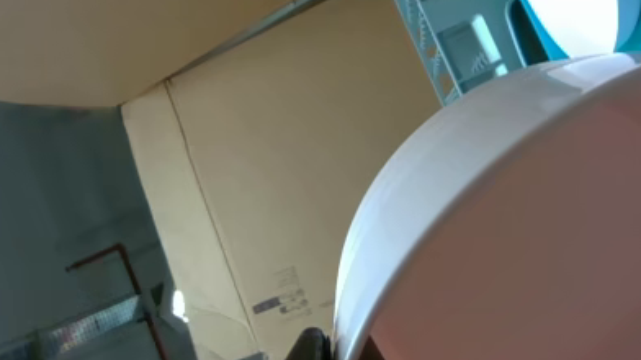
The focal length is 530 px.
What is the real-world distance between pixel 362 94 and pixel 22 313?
2276 mm

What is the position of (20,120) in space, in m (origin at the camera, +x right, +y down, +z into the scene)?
(-1.582, -0.316, 2.815)

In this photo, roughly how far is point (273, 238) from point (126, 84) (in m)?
0.476

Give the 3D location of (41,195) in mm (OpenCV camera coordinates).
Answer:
(-1467, 80, 2823)

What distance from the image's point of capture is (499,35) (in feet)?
1.618

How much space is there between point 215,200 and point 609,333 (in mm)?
1190

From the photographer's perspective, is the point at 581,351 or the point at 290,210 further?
the point at 290,210

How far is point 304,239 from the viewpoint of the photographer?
4.080 feet

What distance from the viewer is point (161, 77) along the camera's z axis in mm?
1073

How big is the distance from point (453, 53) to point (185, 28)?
57.3 centimetres

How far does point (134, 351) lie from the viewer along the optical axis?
298.3cm

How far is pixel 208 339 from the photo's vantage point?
1.337 metres

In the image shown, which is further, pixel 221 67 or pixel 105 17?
pixel 221 67

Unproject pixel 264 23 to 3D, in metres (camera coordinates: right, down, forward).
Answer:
(-0.127, -0.354, 1.196)

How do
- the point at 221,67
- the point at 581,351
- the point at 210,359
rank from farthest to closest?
the point at 210,359 > the point at 221,67 > the point at 581,351

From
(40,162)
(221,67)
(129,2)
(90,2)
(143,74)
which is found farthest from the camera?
(40,162)

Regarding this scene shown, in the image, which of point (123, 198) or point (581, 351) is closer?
point (581, 351)

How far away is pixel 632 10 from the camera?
28.7cm

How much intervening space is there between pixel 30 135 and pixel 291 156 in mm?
2197

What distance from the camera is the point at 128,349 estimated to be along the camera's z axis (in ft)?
9.721

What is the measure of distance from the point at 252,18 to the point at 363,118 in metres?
0.335

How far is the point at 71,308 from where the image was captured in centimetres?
280.5

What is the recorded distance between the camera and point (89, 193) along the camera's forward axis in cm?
297.6
